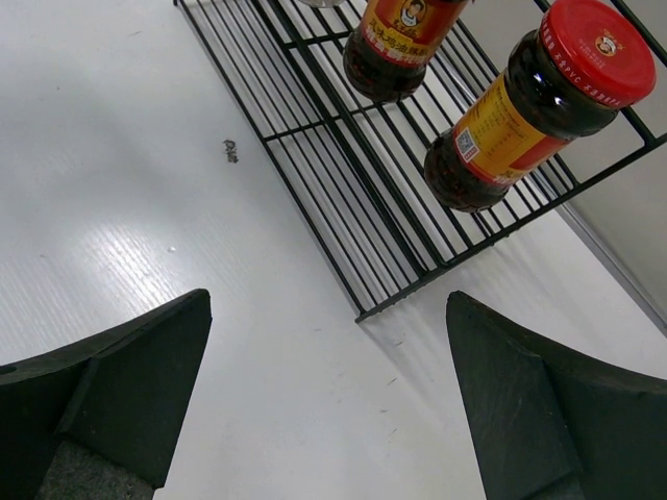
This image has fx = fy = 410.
What depth does the camera see the point at (173, 349) at, in centimeters?
Answer: roughly 11.8cm
What's the depth to the point at (99, 174), in centimeters?
Answer: roughly 38.0cm
How far away does the point at (134, 53) sit from the point where this was shot, in centimeters?
Answer: roughly 43.7cm
The point at (307, 327) nearer to the lens than the point at (578, 178)? (yes/no)
Answer: yes
how far away is the point at (250, 371) from the camera in this shot
Give it in centimeters.
Answer: roughly 35.7cm
Distance of the point at (285, 135) from camera < 20cm? (yes/no)
Answer: no
Give the 3D distance separating the point at (134, 53) and the point at (173, 349). Give it in centimeters.
Answer: roughly 43.5cm
What is the true 3D distance from the point at (250, 371) to the point at (99, 174), in centimeters?
Answer: roughly 23.1cm
